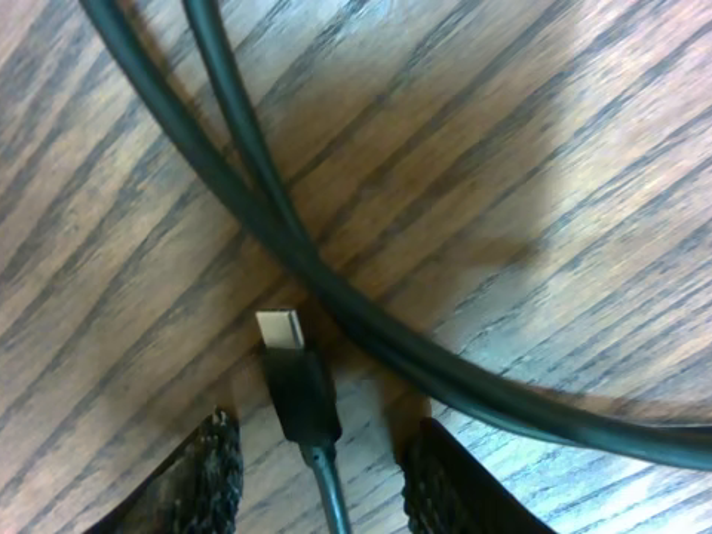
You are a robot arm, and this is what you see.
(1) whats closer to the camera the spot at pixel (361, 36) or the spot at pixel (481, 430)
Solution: The spot at pixel (361, 36)
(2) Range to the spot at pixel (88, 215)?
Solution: ~8.3 cm
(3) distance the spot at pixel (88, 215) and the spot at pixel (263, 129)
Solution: ~3.5 cm
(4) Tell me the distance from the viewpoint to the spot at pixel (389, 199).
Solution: ~8.3 cm
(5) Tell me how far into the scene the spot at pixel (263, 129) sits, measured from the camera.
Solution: ~7.9 cm
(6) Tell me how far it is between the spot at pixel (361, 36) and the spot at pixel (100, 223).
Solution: ~5.5 cm
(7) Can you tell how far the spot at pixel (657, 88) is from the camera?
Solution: ~7.9 cm
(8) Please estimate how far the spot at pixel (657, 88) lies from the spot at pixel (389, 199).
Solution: ~4.6 cm
